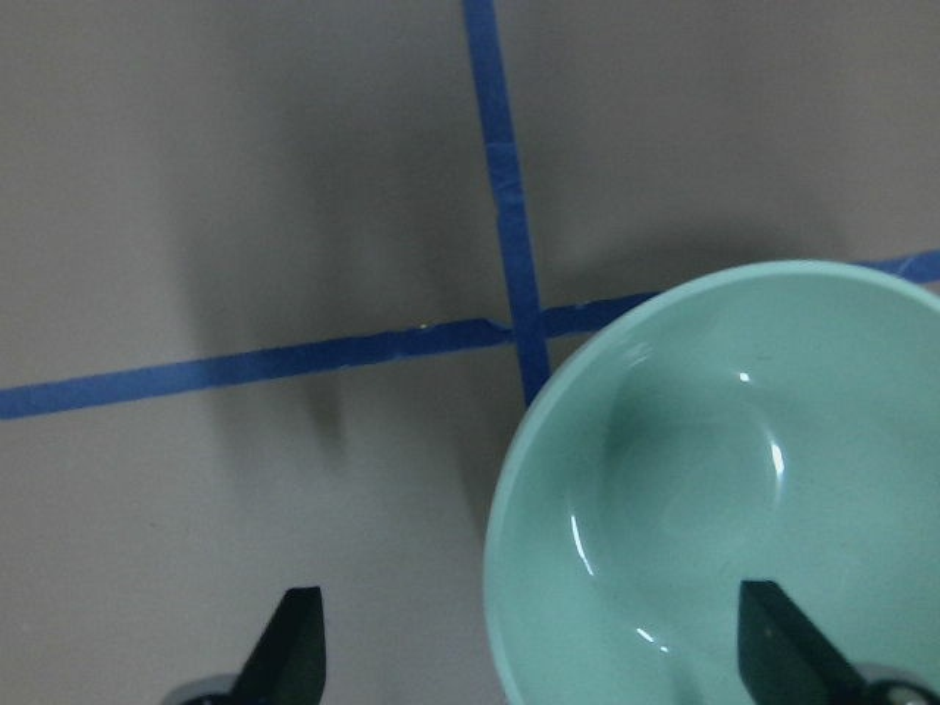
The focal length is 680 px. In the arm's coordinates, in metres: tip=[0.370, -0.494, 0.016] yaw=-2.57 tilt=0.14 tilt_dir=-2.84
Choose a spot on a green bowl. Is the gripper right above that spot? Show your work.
Green bowl: at (742, 432)
Spot straight below the gripper: (501, 536)
Error right in the picture ≈ 0.069 m
Error up in the picture ≈ 0.028 m
Picture right, in the arm's axes = (cos(yaw), sin(yaw)) = (cos(-2.57), sin(-2.57)) = (-0.841, -0.541)
Picture up, in the arm's axes = (-sin(yaw), cos(yaw)) = (0.541, -0.841)
Move = error right × picture right + error up × picture up = 0.069 × (-0.841, -0.541) + 0.028 × (0.541, -0.841) = (-0.043, -0.061) m
New position = tip + move = (0.370, -0.494) + (-0.043, -0.061) = (0.327, -0.555) m
Length of the move = √((-0.043)² + (-0.061)²) = 0.075 m
Lined up (within 0.02 m)? 0.075 ≥ 0.02, so no
